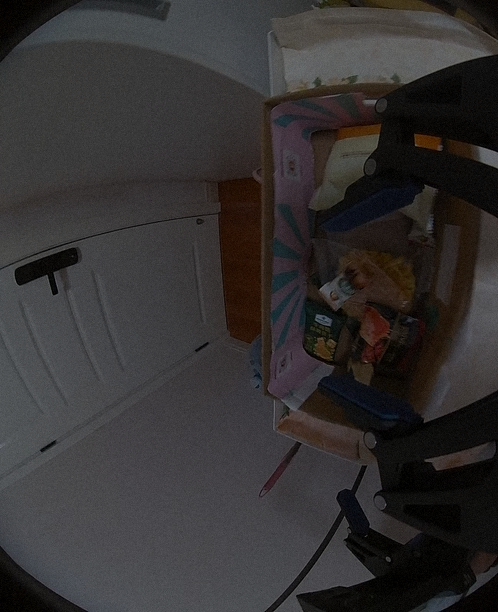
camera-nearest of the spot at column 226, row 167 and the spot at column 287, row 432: The spot at column 287, row 432.
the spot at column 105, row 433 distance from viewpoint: 77 cm.
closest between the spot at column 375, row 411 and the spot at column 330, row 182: The spot at column 375, row 411.
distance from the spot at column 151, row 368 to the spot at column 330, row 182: 116 cm.
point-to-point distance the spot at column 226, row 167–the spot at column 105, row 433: 127 cm.
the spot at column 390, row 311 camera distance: 21 cm.
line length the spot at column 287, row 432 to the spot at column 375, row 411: 37 cm.
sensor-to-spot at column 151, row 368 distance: 106 cm.
